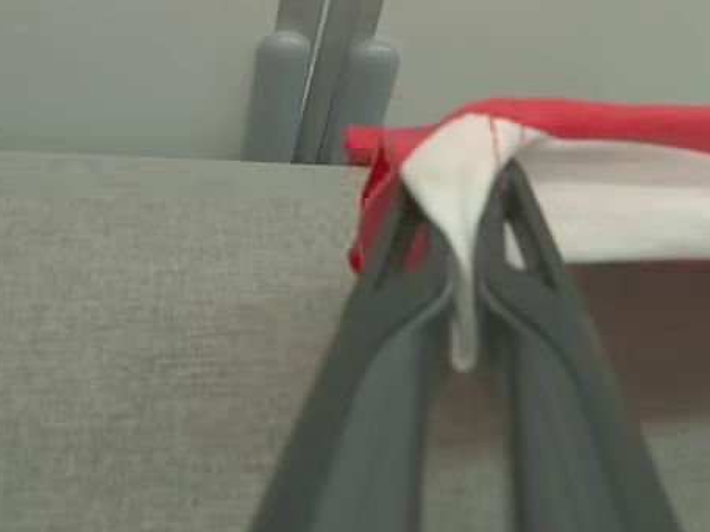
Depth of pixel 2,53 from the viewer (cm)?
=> 52.0 cm
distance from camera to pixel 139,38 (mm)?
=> 531 mm
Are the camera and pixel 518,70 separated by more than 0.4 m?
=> yes
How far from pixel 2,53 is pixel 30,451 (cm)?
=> 42.1 cm
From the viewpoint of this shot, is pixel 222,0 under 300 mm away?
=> no
